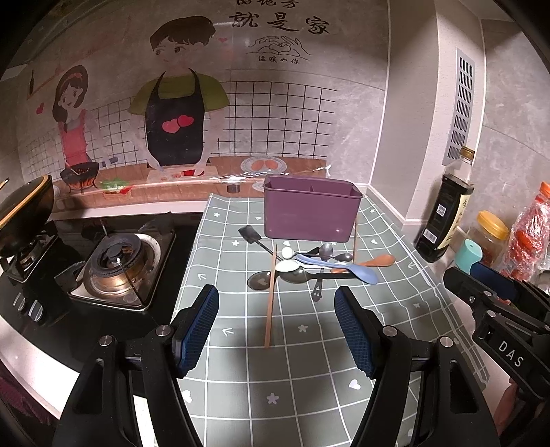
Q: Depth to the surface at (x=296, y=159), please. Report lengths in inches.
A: About 20.7 in
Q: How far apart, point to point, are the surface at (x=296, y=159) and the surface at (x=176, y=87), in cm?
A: About 36.3 cm
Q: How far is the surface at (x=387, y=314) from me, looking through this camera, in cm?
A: About 27.7 cm
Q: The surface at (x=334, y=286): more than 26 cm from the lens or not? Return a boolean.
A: True
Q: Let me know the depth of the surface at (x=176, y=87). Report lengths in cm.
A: About 37.9 cm
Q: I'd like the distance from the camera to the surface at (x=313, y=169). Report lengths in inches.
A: About 21.5 in
